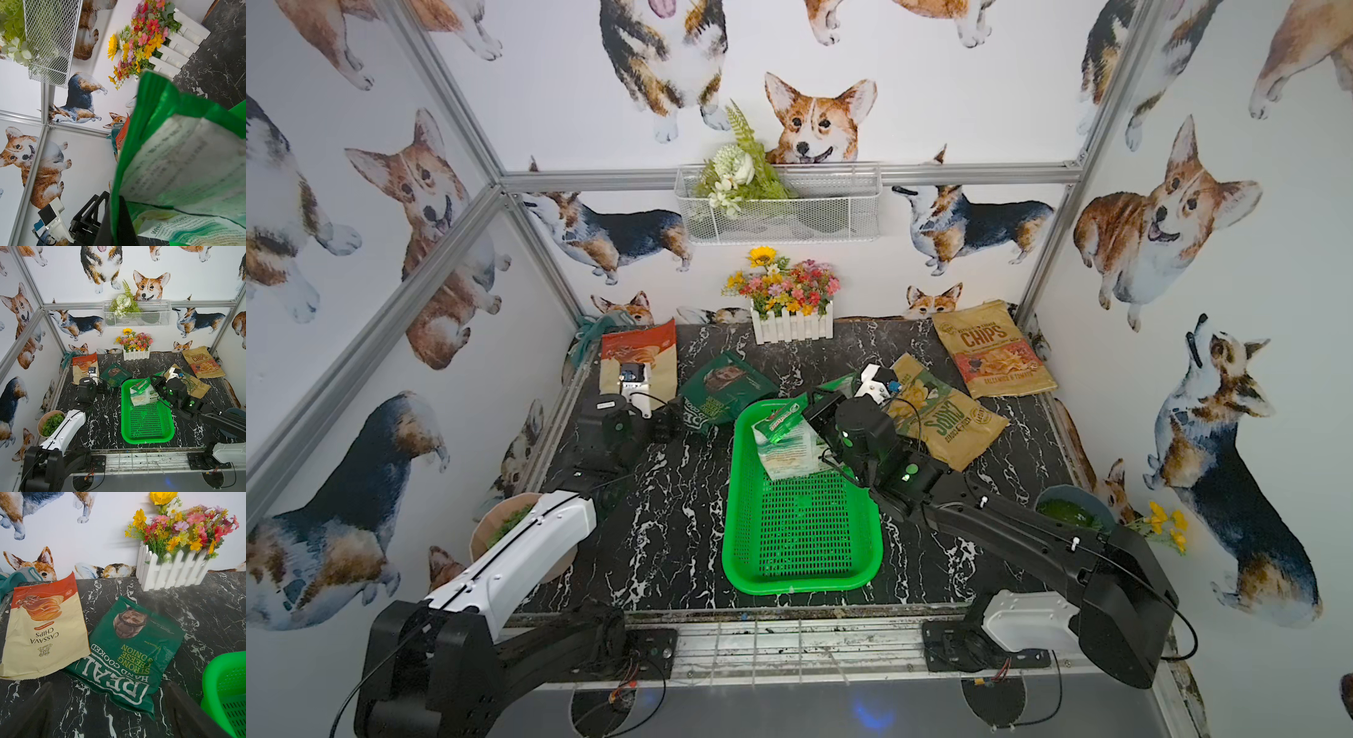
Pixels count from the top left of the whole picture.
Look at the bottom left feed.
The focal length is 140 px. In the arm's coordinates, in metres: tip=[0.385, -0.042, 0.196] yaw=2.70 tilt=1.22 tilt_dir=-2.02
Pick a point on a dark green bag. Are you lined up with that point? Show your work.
Dark green bag: at (127, 649)
Spot straight below the gripper: (109, 724)
Offset right in the picture ≈ 0.037 m
Offset up in the picture ≈ 0.117 m
Picture right, in the arm's axes = (cos(yaw), sin(yaw)) = (cos(2.70), sin(2.70)) = (-0.904, 0.427)
Picture up, in the arm's axes = (-sin(yaw), cos(yaw)) = (-0.427, -0.904)
Move = offset right × picture right + offset up × picture up = 0.037 × (-0.904, 0.427) + 0.117 × (-0.427, -0.904) = (-0.083, -0.090) m
Target = tip + move = (0.385, -0.042) + (-0.083, -0.090) = (0.302, -0.132) m
Distance to move = √((-0.083)² + (-0.090)²) = 0.122 m
Lined up (within 0.02 m)? 0.122 ≥ 0.02, so no
